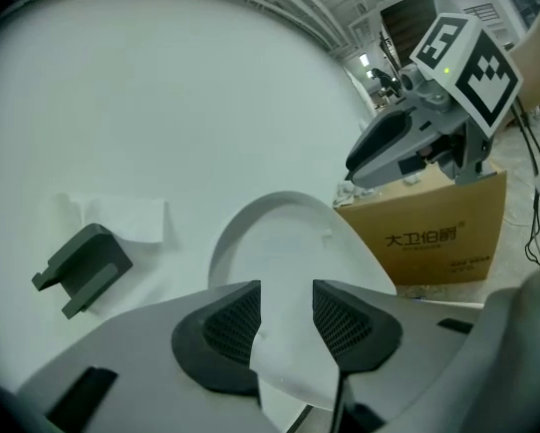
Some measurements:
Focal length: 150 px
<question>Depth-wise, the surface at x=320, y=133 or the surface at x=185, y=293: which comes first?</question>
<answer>the surface at x=185, y=293</answer>
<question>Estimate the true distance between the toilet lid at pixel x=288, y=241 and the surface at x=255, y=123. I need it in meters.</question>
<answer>0.469 m</answer>
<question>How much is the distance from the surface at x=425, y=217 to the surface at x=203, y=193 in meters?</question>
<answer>0.824 m</answer>
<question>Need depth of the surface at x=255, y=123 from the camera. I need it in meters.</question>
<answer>0.515 m</answer>
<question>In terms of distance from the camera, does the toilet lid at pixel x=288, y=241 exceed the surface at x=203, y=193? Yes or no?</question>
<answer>no</answer>
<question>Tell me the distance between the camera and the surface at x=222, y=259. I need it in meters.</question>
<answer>0.219 m</answer>
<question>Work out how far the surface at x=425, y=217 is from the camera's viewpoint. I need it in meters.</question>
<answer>0.440 m</answer>
